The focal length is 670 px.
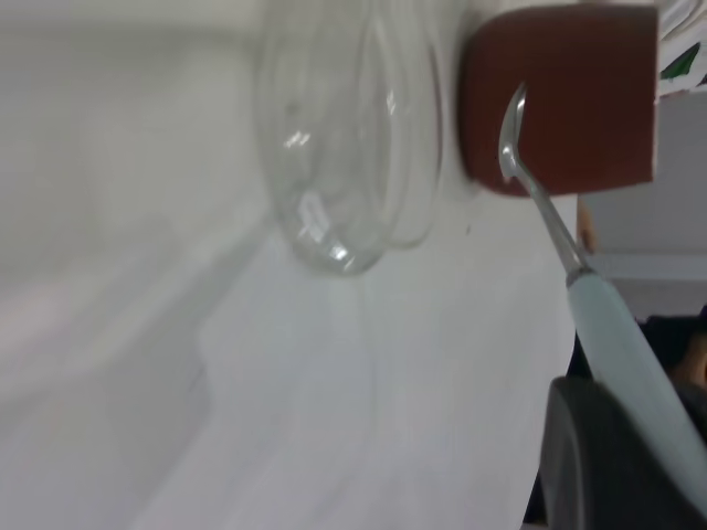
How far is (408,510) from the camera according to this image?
0.948 ft

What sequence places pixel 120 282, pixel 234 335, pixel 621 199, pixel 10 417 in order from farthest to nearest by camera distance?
pixel 621 199 > pixel 234 335 > pixel 120 282 > pixel 10 417

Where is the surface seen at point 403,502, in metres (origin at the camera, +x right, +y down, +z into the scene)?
(0.018, 0.096, 0.284)

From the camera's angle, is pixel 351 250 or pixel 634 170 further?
pixel 634 170

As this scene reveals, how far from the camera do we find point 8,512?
0.365 ft

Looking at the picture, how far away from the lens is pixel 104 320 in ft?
0.422

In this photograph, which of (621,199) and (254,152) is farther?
(621,199)

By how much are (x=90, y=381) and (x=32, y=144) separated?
44 millimetres

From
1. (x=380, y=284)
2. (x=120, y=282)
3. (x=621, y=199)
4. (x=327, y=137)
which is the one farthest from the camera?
(x=621, y=199)

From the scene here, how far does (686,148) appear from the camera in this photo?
1.500 m

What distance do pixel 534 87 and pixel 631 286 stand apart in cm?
151.1

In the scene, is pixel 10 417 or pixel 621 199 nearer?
pixel 10 417

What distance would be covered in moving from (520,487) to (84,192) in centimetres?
49.0

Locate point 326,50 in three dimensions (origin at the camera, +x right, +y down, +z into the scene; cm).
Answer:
(-1.0, -6.7, 20.3)

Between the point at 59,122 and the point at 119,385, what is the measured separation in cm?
5.1

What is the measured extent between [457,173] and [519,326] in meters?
0.208

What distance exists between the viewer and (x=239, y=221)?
0.167 m

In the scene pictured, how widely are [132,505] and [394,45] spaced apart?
18.5cm

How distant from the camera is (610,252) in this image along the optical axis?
5.470 ft

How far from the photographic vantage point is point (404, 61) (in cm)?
26.4

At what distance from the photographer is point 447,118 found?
0.319m

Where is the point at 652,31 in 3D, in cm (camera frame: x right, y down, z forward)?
(12.6, -10.5, 29.5)

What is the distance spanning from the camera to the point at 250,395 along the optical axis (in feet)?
0.574
